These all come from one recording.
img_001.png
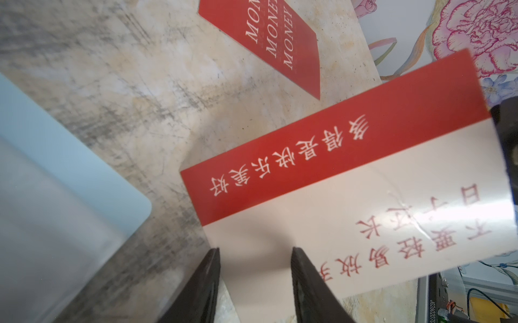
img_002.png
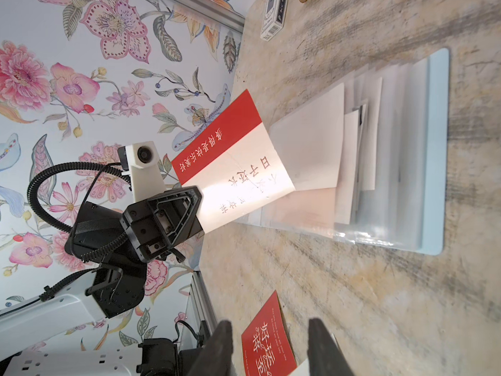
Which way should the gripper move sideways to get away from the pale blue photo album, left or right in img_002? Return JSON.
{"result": "left"}

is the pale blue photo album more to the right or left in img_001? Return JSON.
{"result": "left"}

